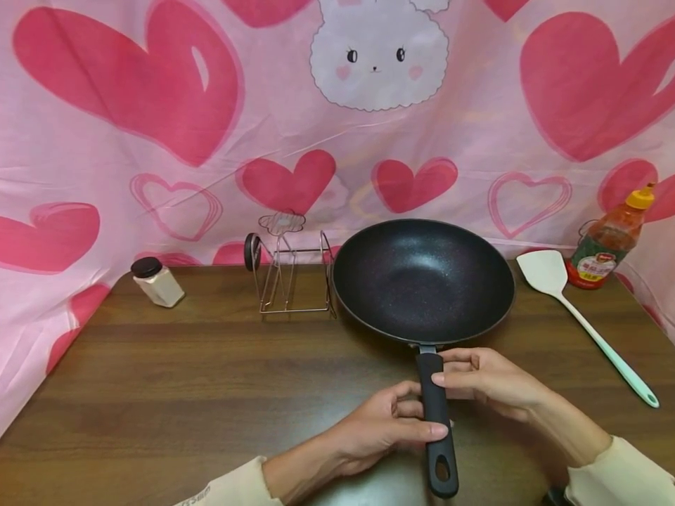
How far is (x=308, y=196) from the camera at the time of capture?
1.955 ft

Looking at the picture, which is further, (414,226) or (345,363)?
(414,226)

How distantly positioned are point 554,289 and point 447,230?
236 mm

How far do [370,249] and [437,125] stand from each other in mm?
298

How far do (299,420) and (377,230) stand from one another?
16.38 inches

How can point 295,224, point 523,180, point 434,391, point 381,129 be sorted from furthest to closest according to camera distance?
point 295,224 → point 523,180 → point 381,129 → point 434,391

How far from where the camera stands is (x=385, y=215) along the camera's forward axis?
656mm

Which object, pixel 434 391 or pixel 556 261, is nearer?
pixel 434 391

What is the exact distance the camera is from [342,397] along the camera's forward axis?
475 mm

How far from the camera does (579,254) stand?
1.863 feet

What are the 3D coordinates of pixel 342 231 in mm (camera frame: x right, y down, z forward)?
(11, -50, 676)

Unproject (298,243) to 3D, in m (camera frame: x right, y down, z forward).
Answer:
(-0.081, -0.023, 0.689)

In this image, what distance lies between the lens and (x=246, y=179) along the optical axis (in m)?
0.541

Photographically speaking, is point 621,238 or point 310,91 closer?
point 310,91

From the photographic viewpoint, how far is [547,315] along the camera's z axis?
55.1 cm

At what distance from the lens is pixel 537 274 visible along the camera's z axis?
23.56 inches

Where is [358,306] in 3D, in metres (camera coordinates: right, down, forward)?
(0.040, 0.113, 0.612)

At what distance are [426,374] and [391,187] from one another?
1.185ft

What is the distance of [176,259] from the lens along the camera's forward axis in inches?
27.61

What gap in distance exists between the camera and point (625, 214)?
19.18 inches

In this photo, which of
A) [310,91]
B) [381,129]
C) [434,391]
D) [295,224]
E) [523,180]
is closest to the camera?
[434,391]

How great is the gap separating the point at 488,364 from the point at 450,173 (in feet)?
1.194

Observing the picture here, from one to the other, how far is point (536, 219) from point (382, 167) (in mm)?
329
